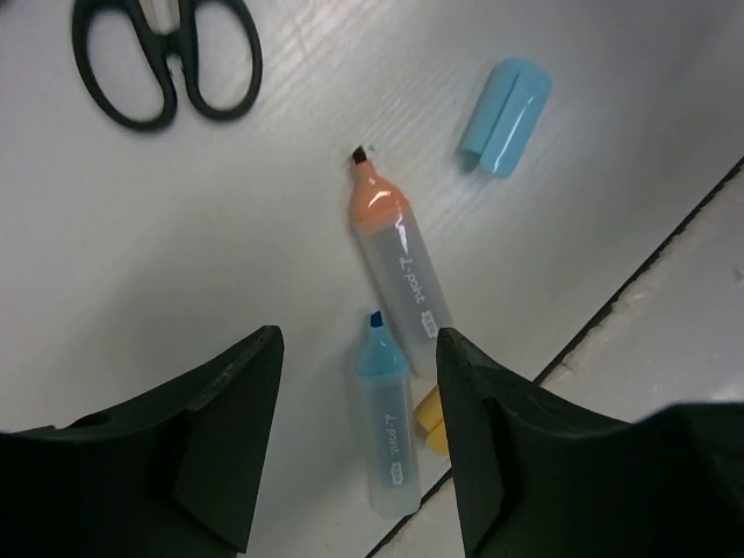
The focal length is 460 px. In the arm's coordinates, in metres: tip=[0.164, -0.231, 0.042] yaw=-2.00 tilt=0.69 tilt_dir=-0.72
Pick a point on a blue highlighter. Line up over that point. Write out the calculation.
Blue highlighter: at (385, 420)
Going straight down, the gripper lands at: (337, 300)
Offset right in the image ≈ 0.020 m
Offset up in the image ≈ -0.055 m
Image right, in the arm's axes = (cos(yaw), sin(yaw)) = (cos(-2.00), sin(-2.00)) = (-0.416, -0.909)
Image up, in the arm's axes = (-sin(yaw), cos(yaw)) = (0.909, -0.416)
Move = offset right · image right + offset up · image up = 0.020 · (-0.416, -0.909) + (-0.055) · (0.909, -0.416) = (-0.058, 0.005) m
Target = tip + move = (0.164, -0.231) + (-0.058, 0.005) = (0.106, -0.226) m
Length of the move = √((-0.058)² + 0.005²) = 0.058 m
Lined up before moving (within 0.02 m)? 0.058 ≥ 0.02, so no
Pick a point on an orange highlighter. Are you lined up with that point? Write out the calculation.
Orange highlighter: at (395, 249)
Going straight down, the gripper lands at: (337, 300)
Offset right in the image ≈ 0.021 m
Offset up in the image ≈ 0.023 m
Image right, in the arm's axes = (cos(yaw), sin(yaw)) = (cos(-2.00), sin(-2.00)) = (-0.416, -0.909)
Image up, in the arm's axes = (-sin(yaw), cos(yaw)) = (0.909, -0.416)
Move = offset right · image right + offset up · image up = 0.021 · (-0.416, -0.909) + 0.023 · (0.909, -0.416) = (0.012, -0.029) m
Target = tip + move = (0.164, -0.231) + (0.012, -0.029) = (0.176, -0.260) m
Length of the move = √(0.012² + (-0.029)²) = 0.031 m
Lined up (within 0.02 m)? 0.031 ≥ 0.02, so no
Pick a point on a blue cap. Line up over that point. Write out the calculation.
Blue cap: at (507, 116)
Going straight down, the gripper lands at: (337, 300)
Offset right in the image ≈ 0.064 m
Offset up in the image ≈ 0.073 m
Image right, in the arm's axes = (cos(yaw), sin(yaw)) = (cos(-2.00), sin(-2.00)) = (-0.416, -0.909)
Image up, in the arm's axes = (-sin(yaw), cos(yaw)) = (0.909, -0.416)
Move = offset right · image right + offset up · image up = 0.064 · (-0.416, -0.909) + 0.073 · (0.909, -0.416) = (0.040, -0.089) m
Target = tip + move = (0.164, -0.231) + (0.040, -0.089) = (0.204, -0.320) m
Length of the move = √(0.040² + (-0.089)²) = 0.098 m
Lined up before moving (within 0.02 m)? 0.098 ≥ 0.02, so no
